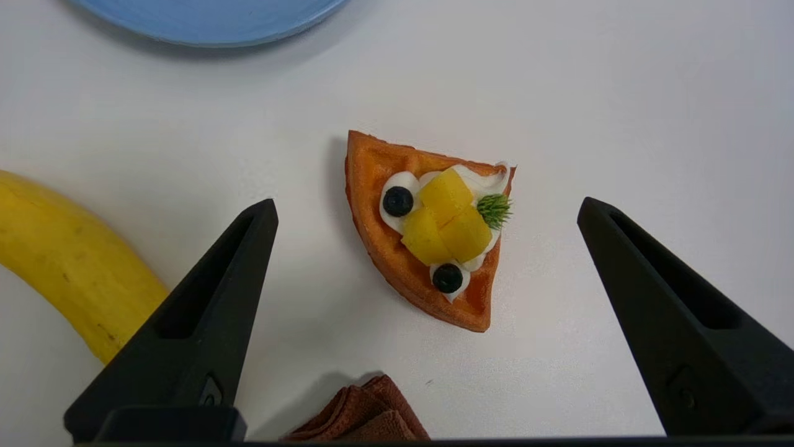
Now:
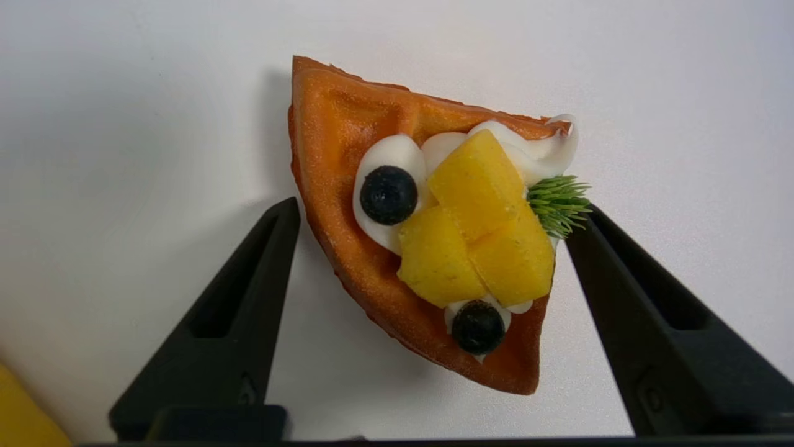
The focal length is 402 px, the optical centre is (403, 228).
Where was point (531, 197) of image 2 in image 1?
[479, 205]
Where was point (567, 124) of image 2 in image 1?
[504, 167]
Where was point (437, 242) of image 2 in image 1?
[421, 224]
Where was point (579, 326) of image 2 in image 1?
[533, 306]
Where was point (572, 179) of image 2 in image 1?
[503, 195]
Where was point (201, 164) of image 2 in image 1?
[292, 191]
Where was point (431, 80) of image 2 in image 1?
[431, 142]
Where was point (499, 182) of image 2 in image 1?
[454, 194]
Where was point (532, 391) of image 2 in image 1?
[484, 329]
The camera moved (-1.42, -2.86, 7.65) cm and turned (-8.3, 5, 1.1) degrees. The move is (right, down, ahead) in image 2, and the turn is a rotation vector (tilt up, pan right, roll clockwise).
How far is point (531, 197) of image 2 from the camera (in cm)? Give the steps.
Same point in image 1: (479, 205)
Lens distortion: small
With the camera's turn undone = (479, 205) rotated by (8.3, -5, -1.1) degrees = (443, 145)
Parallax in x = 443 - 531 = -88 px
Pixels from centre = 443 - 403 = 40 px
Depth = (focal length · move right - pixels from centre · move ahead) / parallax = (402 · (-1.42) - 40 · 7.65) / (-88) = (-570.84 - 306) / (-88) = -876.84 / (-88) = 10.0 cm
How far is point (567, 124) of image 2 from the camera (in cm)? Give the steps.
Same point in image 1: (504, 167)
Lens distortion: small
With the camera's turn undone = (504, 167) rotated by (8.3, -5, -1.1) degrees = (468, 106)
Parallax in x = 468 - 567 = -99 px
Pixels from centre = 468 - 403 = 65 px
Depth = (focal length · move right - pixels from centre · move ahead) / parallax = (402 · (-1.42) - 65 · 7.65) / (-99) = (-570.84 - 497.25) / (-99) = -1068.09 / (-99) = 10.8 cm
